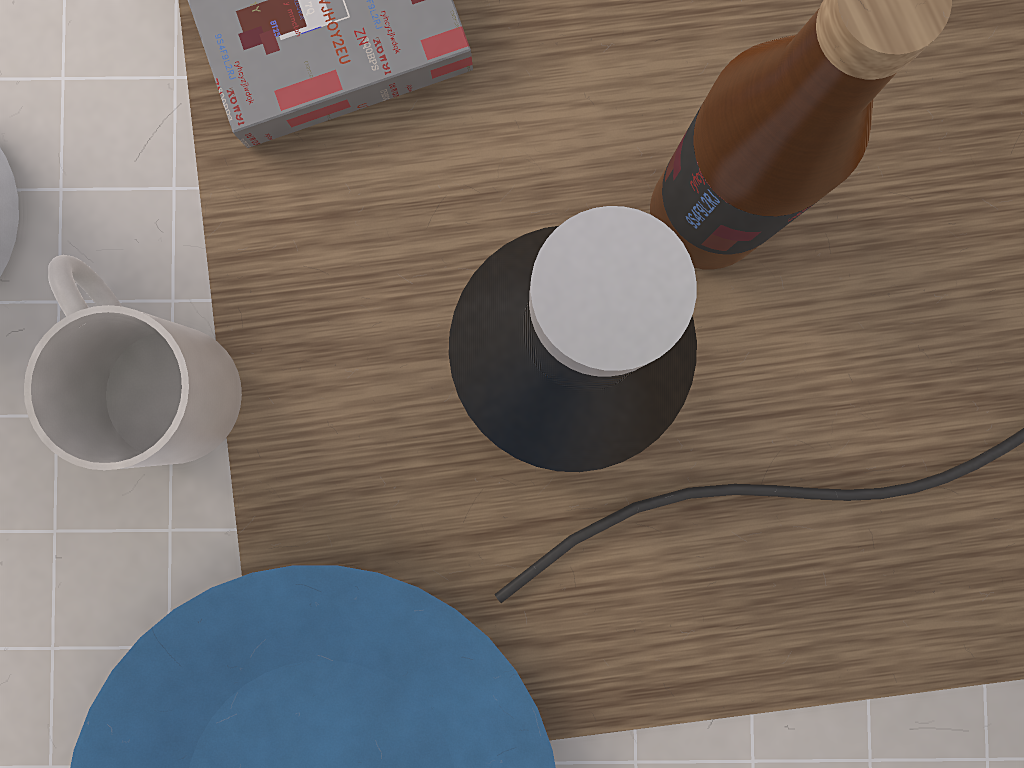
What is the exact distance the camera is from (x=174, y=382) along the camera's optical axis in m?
0.463

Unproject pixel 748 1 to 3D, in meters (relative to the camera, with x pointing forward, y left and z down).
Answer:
(0.477, -0.123, -0.199)

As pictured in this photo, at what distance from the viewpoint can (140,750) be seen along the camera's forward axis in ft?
1.458

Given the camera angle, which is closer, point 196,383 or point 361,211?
point 196,383

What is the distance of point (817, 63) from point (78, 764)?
1.421 ft

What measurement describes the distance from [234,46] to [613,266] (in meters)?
0.354

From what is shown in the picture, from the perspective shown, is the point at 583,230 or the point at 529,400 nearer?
the point at 583,230

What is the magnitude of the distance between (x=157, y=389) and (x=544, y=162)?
0.228 m

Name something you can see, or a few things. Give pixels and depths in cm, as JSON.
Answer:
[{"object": "bottle", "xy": [593, 325], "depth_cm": 16.5}]

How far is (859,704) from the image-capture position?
0.458 metres

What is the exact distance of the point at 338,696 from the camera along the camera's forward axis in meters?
0.454

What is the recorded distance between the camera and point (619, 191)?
472 mm

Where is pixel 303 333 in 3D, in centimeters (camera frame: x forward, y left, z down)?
(46.8, 10.6, -2.6)

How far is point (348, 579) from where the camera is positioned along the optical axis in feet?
1.438

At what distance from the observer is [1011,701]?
45.8cm

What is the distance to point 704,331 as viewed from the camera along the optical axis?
46.8cm

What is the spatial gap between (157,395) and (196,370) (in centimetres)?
7.3

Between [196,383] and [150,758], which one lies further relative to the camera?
[150,758]
